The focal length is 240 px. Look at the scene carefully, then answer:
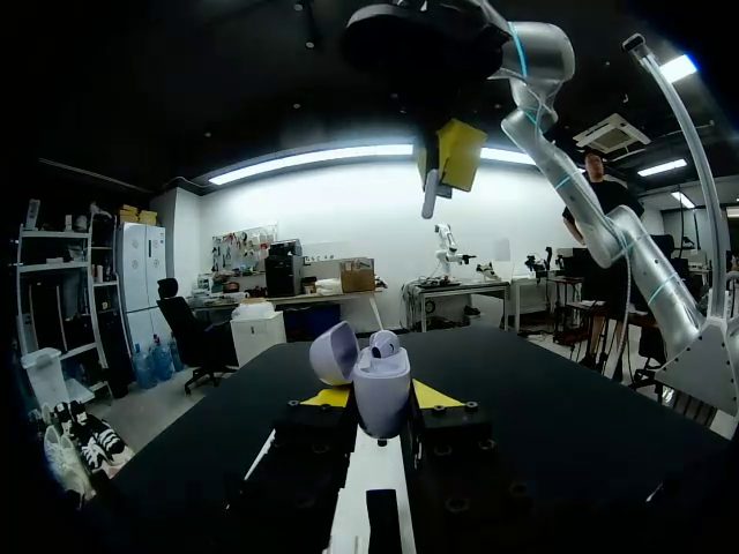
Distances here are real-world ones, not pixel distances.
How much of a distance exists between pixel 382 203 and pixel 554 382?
3098 mm

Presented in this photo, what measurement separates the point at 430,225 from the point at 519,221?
1389mm

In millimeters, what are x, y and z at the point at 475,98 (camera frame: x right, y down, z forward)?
(53, -114, 104)

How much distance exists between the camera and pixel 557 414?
0.749ft

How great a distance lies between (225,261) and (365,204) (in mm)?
2212

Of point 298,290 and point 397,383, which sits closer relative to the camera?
point 397,383

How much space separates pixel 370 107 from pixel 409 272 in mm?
2246

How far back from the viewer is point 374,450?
219mm

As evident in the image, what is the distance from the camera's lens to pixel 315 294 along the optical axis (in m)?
2.60

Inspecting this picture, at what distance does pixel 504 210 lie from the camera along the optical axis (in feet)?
10.22

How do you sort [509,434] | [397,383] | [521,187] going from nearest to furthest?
[397,383]
[509,434]
[521,187]

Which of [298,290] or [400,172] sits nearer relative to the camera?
[298,290]

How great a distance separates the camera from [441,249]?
2.82 metres

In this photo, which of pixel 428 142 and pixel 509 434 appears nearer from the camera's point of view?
pixel 428 142

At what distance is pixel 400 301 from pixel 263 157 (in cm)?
275.4

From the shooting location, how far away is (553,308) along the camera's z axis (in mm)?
3093

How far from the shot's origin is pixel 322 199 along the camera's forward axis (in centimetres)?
308.0

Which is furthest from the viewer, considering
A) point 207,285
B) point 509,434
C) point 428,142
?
point 207,285

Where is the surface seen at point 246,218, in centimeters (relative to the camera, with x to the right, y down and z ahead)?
(-205.4, -106.0, 304.7)

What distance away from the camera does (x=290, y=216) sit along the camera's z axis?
3.07 metres

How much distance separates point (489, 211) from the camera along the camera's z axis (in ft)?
10.21

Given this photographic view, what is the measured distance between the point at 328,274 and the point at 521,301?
270.4 centimetres

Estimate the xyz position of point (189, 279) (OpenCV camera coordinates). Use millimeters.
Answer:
(-2898, -162, 2734)
